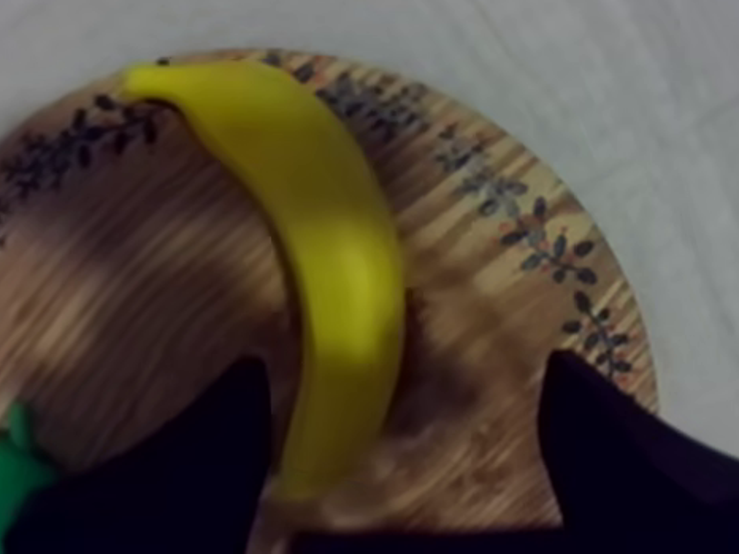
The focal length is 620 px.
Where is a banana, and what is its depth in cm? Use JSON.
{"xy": [267, 127], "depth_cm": 18.7}
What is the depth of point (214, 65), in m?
0.191
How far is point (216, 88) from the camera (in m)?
0.187
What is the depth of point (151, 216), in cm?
20.8
